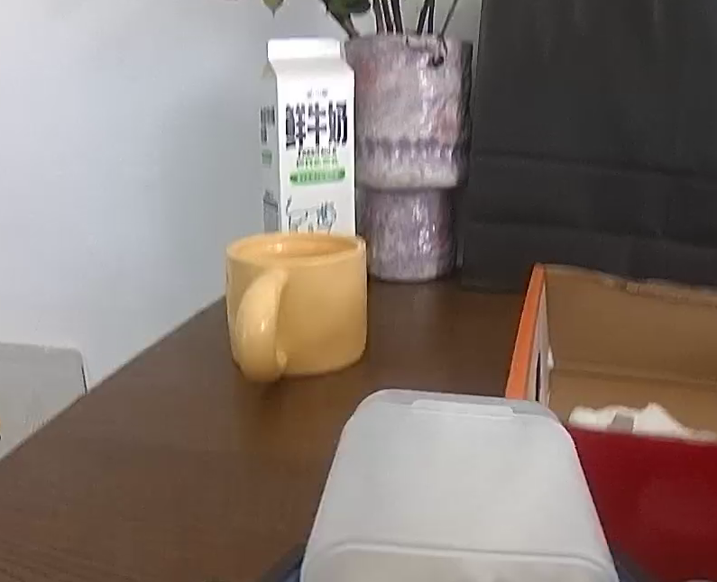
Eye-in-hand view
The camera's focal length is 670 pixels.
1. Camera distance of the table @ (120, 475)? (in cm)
That's 31.8 centimetres.
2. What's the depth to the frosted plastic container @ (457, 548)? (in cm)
Around 10.7 centimetres.
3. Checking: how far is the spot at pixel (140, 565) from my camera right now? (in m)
Roughly 0.248 metres from the viewpoint.
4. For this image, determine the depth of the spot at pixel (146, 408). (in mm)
390 millimetres from the camera.
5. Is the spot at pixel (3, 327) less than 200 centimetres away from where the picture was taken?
Yes.
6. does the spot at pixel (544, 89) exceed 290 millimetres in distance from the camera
Yes.
